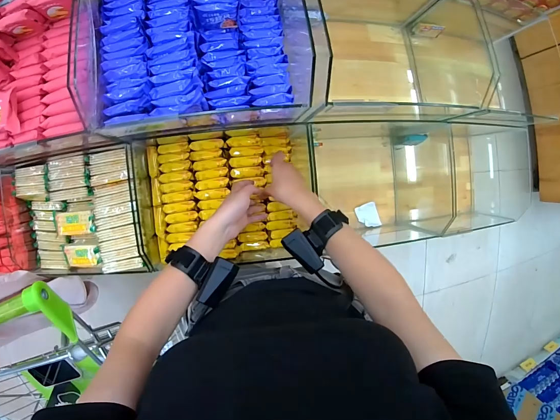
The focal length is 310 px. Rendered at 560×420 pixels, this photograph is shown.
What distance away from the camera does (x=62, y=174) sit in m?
0.476

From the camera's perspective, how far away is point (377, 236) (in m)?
0.788

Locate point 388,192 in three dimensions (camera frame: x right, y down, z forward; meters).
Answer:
(0.284, -0.043, 0.785)

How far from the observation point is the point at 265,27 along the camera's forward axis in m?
0.448

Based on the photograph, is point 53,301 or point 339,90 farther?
point 339,90

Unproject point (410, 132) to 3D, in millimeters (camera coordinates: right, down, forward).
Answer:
(334, -191, 720)

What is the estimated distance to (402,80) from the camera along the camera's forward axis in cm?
60.7

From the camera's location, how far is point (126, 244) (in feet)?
1.646

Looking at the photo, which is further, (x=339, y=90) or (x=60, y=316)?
(x=339, y=90)

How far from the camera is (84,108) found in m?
0.324

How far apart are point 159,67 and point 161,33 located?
5.3 cm

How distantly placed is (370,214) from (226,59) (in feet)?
1.678

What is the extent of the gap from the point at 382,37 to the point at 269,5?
0.279 m

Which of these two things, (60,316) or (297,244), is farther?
(297,244)

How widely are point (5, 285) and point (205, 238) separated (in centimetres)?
40.2

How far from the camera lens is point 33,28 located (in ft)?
0.930

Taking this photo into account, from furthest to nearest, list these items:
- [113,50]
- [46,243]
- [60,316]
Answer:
[46,243], [113,50], [60,316]

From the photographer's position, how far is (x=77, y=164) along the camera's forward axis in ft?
1.575

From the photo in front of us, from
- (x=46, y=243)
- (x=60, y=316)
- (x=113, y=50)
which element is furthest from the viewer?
(x=46, y=243)

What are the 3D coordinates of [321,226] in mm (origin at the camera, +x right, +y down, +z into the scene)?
(60, 24, 442)

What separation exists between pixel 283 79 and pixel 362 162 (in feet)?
1.218

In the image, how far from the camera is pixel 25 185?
0.461m

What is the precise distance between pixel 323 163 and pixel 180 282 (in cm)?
47.5
